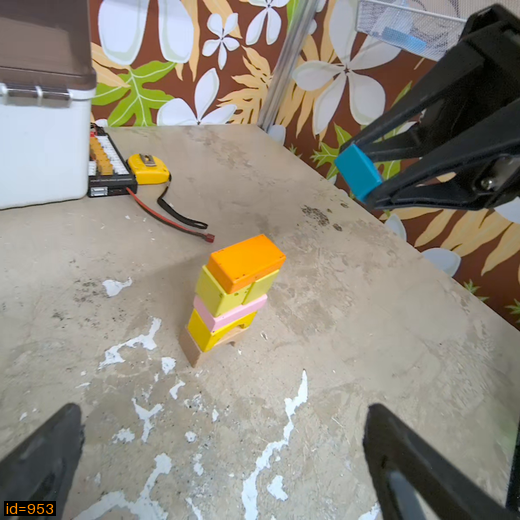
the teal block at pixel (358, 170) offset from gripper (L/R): 3.2 inches right
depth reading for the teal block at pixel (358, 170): 6.8 inches
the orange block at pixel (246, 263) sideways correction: 0.8 inches right
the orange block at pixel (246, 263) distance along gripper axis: 5.1 inches
